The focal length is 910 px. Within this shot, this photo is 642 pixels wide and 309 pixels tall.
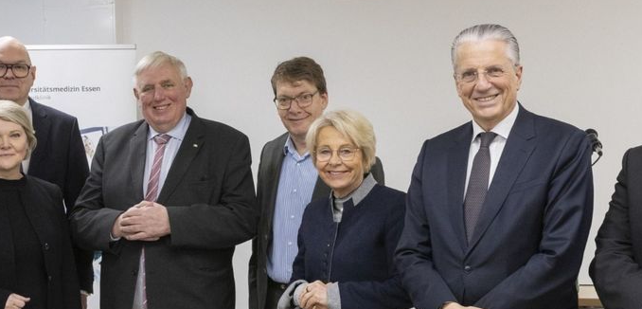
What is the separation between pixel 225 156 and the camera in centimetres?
332

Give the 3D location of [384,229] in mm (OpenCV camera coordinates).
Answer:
(195, 233, 2865)

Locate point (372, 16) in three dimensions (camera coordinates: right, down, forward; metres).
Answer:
(0.32, -0.87, 5.84)

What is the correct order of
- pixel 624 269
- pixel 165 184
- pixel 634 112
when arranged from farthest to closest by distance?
1. pixel 634 112
2. pixel 165 184
3. pixel 624 269

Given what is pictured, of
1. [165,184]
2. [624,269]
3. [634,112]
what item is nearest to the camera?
[624,269]

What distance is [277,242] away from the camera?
136 inches

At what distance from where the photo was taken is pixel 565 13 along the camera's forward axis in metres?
5.73

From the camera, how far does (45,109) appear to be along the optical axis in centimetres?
374

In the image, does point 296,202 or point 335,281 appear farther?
point 296,202

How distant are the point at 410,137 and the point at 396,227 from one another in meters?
3.03

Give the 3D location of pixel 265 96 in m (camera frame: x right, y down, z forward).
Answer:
(-0.36, -0.38, 5.92)

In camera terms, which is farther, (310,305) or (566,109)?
(566,109)

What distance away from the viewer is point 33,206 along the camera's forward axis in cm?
305

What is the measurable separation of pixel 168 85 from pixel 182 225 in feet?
1.73

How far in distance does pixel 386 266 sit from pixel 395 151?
3046mm

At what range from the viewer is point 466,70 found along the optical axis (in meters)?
2.66

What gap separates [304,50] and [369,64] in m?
0.43

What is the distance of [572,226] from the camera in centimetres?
252

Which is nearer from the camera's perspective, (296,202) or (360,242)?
(360,242)

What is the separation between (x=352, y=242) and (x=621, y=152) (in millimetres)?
3343

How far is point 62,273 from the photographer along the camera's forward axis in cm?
311

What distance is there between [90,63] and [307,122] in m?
2.06

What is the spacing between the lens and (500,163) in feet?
8.60
